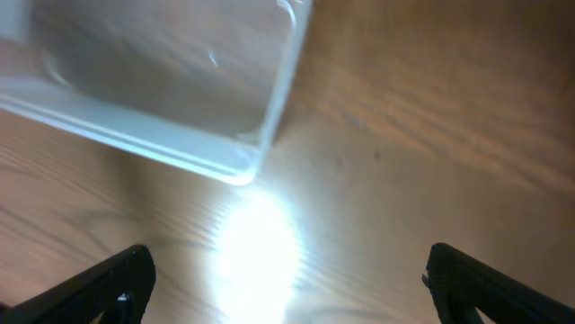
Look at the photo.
(1) Looking at the image, is the container near (x=158, y=76) situated on the gripper's left or right?
Solution: Left.
(2) From the camera, how far is the container near (x=158, y=76)? Answer in centimetres.
Solution: 32.2 cm.
(3) Based on the hand-eye camera, up or down to aim at the container near (x=158, y=76)?
Solution: Up.
